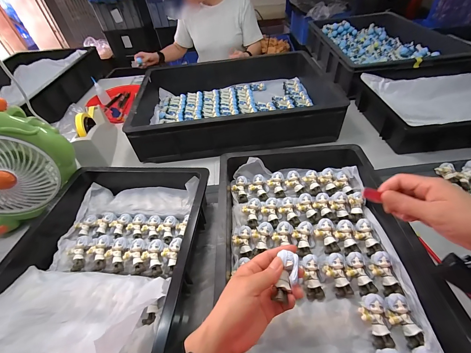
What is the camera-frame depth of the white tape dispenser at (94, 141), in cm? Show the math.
Opposite edges: (95, 106), (95, 166)
Actual size across the line of sight ≈ 18.3 cm
Apparent size = 166 − 106 = 60 px
Focal length ≈ 230 px
Depth = focal length × actual size ÷ apparent size = 230 × 18.3 ÷ 60 = 70.2 cm
